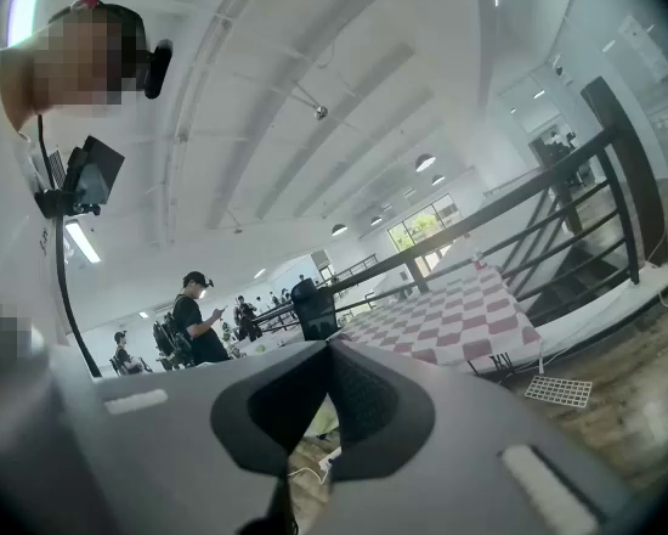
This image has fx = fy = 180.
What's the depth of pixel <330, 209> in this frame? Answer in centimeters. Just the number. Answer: 652
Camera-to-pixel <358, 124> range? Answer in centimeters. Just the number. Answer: 356
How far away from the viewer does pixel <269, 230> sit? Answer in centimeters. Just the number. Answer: 576
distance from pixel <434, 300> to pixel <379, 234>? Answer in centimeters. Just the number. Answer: 573
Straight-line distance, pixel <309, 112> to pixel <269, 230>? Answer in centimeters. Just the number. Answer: 380
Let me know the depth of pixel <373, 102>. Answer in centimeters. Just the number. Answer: 305
